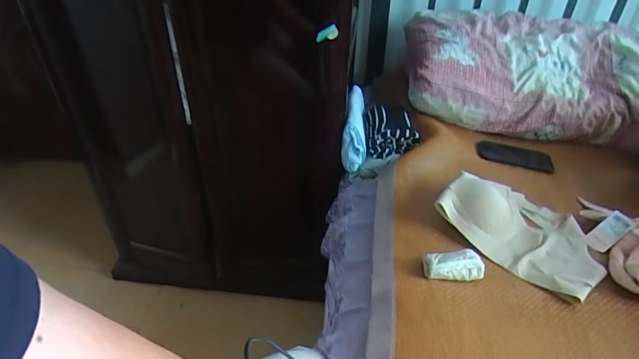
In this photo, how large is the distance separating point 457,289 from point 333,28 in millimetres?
514

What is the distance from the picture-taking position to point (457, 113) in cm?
102.8

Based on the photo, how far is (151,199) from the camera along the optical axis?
3.814ft

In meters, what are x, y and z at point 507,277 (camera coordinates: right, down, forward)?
(0.317, 0.166, 0.663)

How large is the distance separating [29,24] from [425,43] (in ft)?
3.075

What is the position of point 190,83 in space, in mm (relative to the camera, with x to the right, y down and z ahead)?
(-301, -225, 915)

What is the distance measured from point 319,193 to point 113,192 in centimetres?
59.9

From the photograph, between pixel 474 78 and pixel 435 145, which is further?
pixel 474 78

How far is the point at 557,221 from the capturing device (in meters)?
0.782

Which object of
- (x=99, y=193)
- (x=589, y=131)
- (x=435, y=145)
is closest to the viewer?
(x=435, y=145)

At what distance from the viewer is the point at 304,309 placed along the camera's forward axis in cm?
124.2

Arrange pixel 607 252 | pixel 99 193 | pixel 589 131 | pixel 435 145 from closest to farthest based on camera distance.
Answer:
1. pixel 607 252
2. pixel 435 145
3. pixel 589 131
4. pixel 99 193

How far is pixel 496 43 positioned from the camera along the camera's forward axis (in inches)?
43.34

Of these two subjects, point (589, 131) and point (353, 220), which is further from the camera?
point (589, 131)

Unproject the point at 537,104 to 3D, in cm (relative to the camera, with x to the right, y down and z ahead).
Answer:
(56.1, -19.4, 101.0)

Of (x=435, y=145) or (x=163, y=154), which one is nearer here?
(x=435, y=145)

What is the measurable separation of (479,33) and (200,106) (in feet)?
2.605

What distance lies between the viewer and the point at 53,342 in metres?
0.222

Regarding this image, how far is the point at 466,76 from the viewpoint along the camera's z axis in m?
1.018

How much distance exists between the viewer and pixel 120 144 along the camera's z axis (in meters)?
1.083

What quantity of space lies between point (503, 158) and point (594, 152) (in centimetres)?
23.3

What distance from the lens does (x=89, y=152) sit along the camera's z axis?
1046mm

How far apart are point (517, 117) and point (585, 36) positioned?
0.339 metres
